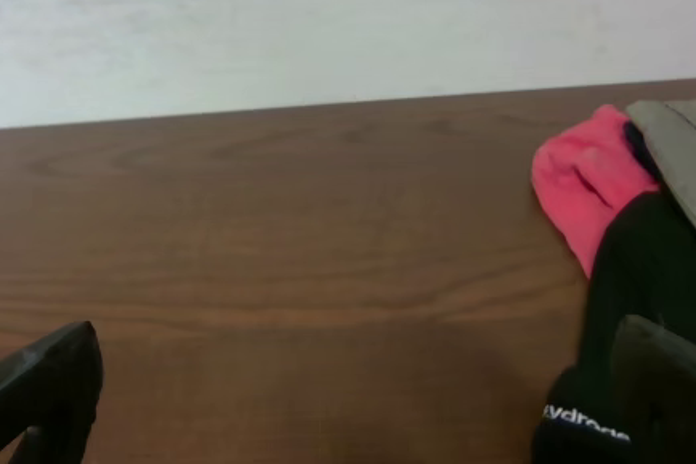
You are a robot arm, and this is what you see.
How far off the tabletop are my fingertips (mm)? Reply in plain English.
I'd estimate 170 mm.
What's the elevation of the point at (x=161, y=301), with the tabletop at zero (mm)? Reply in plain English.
Its height is 0 mm.
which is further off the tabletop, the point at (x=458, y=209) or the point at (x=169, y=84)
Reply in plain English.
The point at (x=169, y=84) is higher.
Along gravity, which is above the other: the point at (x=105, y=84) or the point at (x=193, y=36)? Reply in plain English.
The point at (x=193, y=36) is higher.
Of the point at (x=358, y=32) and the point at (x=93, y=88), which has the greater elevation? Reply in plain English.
It's the point at (x=358, y=32).
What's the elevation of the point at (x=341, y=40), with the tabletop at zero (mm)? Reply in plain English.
It's 79 mm up.
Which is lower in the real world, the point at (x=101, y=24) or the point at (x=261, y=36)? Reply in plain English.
The point at (x=261, y=36) is lower.
